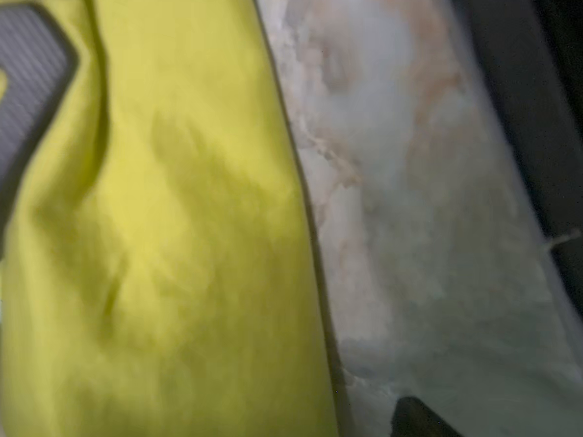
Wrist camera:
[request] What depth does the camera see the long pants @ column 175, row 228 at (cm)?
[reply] 7.0 cm.
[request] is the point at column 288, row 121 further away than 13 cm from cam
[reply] No.
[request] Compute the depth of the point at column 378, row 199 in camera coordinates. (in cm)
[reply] 8.9 cm.
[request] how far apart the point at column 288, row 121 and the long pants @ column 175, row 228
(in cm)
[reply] 4.1 cm.
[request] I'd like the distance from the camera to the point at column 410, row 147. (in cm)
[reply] 8.0 cm.
